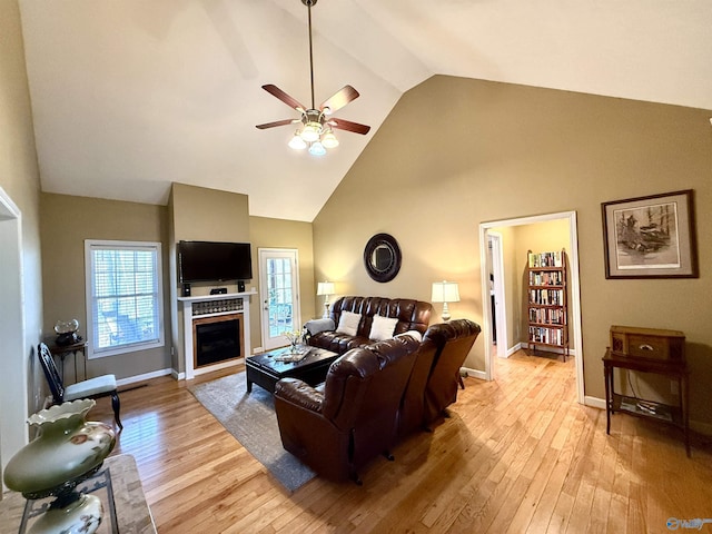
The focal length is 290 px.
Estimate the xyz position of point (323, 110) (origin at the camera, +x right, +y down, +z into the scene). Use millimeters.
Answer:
(-300, -1431, 2621)

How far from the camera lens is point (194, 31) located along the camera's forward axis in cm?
284

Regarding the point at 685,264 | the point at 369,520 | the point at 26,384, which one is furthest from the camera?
the point at 685,264

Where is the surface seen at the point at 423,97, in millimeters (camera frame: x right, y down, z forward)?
(1043, -2629, 4438)

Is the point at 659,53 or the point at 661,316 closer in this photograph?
the point at 659,53

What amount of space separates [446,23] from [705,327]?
3.65 meters

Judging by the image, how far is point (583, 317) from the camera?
3199mm

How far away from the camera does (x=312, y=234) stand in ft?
22.0

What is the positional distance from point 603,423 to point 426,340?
2.11 m

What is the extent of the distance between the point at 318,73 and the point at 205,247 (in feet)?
10.2

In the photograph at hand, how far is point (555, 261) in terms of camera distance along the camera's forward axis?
15.5 feet

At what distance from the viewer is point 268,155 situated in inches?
184

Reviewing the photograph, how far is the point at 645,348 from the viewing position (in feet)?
8.48

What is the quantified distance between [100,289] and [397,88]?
17.9ft

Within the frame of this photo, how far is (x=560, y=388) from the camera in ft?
11.8

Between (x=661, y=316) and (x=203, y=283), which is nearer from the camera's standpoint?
(x=661, y=316)

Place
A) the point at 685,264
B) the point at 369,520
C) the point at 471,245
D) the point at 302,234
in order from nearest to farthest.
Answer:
the point at 369,520
the point at 685,264
the point at 471,245
the point at 302,234

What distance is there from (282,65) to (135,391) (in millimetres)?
4799

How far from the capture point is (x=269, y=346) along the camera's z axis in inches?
231

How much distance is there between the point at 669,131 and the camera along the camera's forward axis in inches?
105

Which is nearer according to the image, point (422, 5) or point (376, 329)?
point (422, 5)

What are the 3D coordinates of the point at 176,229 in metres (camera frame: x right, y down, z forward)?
(-2.79, -0.58, 4.45)

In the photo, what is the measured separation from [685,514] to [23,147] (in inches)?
229
